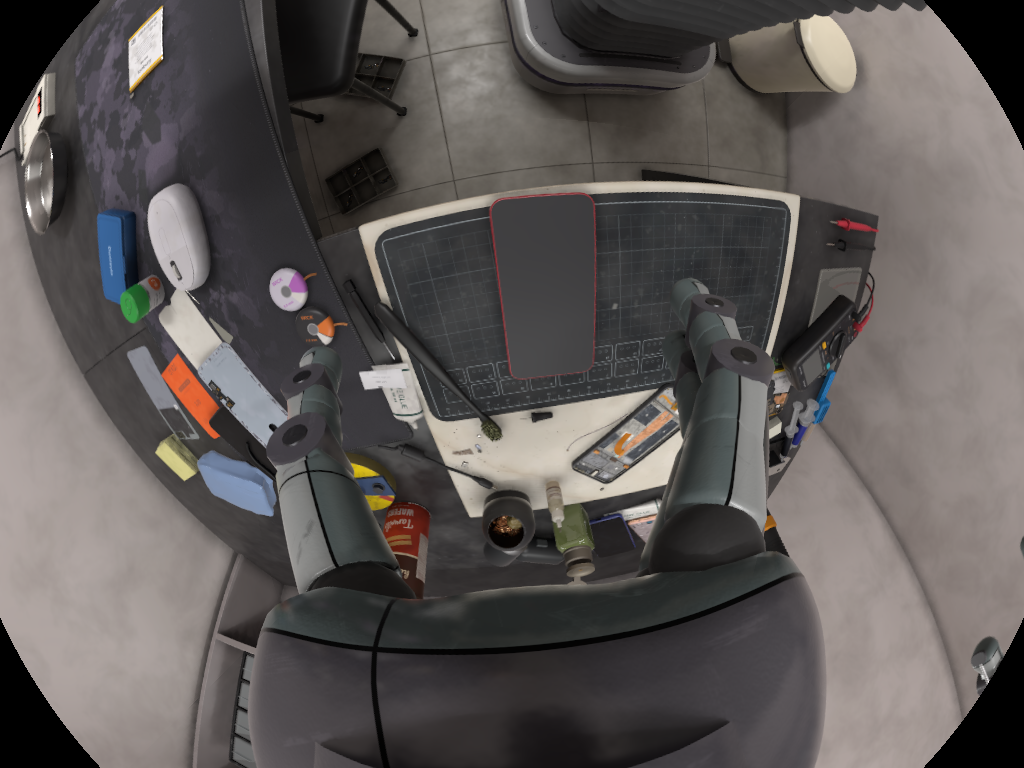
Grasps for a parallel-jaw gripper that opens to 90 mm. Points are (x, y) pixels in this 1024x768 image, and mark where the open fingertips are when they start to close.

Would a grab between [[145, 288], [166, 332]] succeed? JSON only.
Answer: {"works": false, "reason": "finger_hits_object"}

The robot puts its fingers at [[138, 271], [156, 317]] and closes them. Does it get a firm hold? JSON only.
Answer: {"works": true}

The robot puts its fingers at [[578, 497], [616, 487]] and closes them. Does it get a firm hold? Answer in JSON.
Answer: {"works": false, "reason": "misses"}

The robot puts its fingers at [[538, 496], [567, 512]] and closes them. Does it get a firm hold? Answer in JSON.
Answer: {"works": true}

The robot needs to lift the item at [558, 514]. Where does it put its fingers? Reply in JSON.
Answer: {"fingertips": [[536, 507], [574, 497]]}

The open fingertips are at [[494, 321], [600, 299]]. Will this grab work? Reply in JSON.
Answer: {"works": true}

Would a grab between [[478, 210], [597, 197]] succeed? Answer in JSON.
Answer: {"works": false, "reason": "off_balance"}

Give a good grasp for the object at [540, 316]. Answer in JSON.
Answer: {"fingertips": [[490, 296], [601, 286]]}

